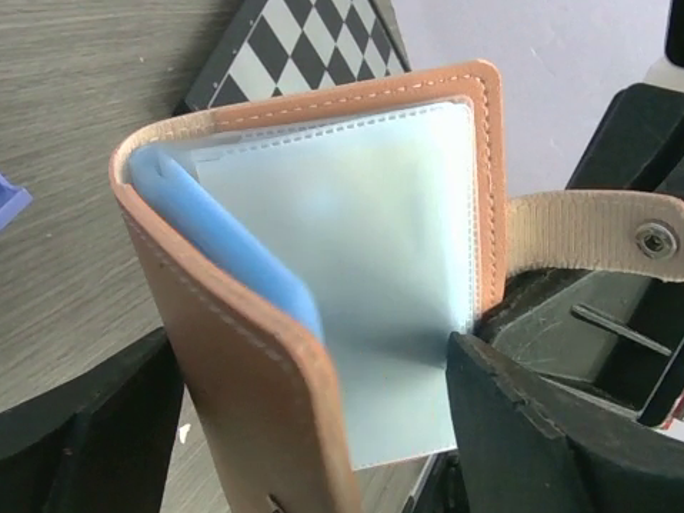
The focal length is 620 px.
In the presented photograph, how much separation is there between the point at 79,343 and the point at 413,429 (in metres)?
0.18

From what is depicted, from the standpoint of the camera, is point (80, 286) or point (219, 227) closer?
point (219, 227)

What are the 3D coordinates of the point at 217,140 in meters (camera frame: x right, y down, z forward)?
(-0.023, -0.021, 0.112)

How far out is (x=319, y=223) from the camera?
0.394ft

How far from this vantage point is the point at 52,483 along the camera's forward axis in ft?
0.25

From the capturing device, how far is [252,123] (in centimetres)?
11.3

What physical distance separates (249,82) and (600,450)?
35.1 cm

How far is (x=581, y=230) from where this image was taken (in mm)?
152

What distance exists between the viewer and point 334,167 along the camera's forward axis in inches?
4.56

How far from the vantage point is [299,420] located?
92 millimetres

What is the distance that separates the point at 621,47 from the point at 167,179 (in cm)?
66.3

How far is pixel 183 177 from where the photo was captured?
10.7 cm

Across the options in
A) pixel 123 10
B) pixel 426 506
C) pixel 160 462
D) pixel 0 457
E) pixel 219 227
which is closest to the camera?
pixel 0 457

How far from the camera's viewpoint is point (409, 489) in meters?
0.52

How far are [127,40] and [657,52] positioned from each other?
54.5 centimetres

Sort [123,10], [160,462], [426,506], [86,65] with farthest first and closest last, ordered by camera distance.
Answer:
[426,506], [123,10], [86,65], [160,462]

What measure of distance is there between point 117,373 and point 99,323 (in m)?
0.19

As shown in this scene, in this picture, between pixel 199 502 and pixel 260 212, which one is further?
pixel 199 502

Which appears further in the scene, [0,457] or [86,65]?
[86,65]

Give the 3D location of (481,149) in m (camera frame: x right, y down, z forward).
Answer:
(0.028, -0.022, 0.126)

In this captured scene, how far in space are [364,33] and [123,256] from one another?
353 mm

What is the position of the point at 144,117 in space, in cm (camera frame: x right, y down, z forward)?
(-10.7, -7.5, 33.1)

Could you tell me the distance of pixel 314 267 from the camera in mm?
124
